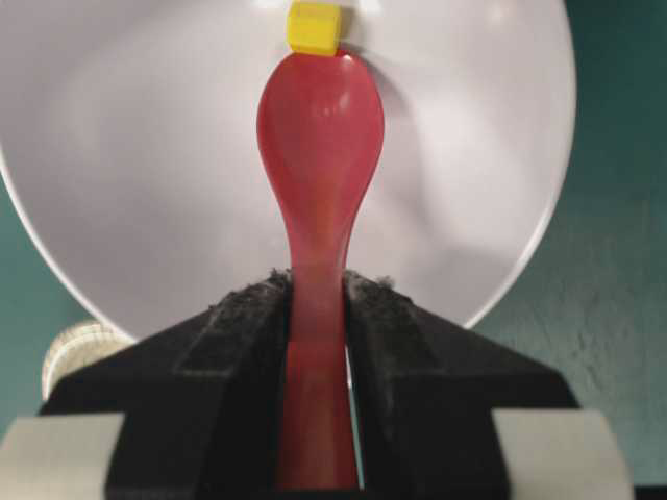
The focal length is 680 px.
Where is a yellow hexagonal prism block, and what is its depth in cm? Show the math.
Position in the image: (311, 27)
Edge pixels: (287, 28), (341, 28)
Apparent size = 341 - 287 = 54 px
Physical size ≈ 1.5 cm
Depth = focal length * physical size / apparent size = 680 * 1.5 / 54 = 18.9 cm
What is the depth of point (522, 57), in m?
0.18
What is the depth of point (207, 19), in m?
0.21
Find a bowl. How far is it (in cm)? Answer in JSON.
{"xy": [126, 168], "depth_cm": 20.8}
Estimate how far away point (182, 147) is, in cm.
22.0
